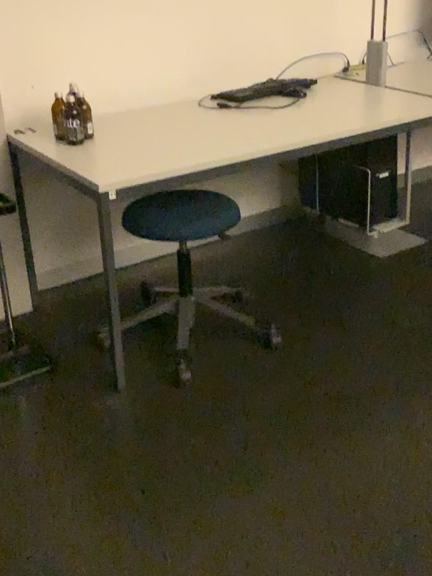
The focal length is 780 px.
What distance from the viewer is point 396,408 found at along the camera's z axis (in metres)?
2.46

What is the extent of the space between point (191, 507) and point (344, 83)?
2.10 metres

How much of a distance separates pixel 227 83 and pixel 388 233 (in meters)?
1.01

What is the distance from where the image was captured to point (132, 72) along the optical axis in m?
3.23

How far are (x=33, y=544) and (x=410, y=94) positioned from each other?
2.32m

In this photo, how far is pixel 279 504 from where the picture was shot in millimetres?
2097

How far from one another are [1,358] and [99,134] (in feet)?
2.84

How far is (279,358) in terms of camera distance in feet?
9.10

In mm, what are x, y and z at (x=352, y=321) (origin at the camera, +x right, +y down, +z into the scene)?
(521, 128, 2975)

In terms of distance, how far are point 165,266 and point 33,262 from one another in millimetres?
544

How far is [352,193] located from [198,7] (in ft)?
3.58

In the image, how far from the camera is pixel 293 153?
2684 millimetres

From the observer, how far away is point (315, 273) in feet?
11.0

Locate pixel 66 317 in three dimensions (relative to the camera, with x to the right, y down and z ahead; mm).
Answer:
(-582, 115, 3077)

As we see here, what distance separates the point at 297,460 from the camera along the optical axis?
88.8 inches

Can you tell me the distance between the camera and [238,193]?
381cm

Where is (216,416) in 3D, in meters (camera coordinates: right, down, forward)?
(0.00, 0.40, 2.47)

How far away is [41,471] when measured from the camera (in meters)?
2.26
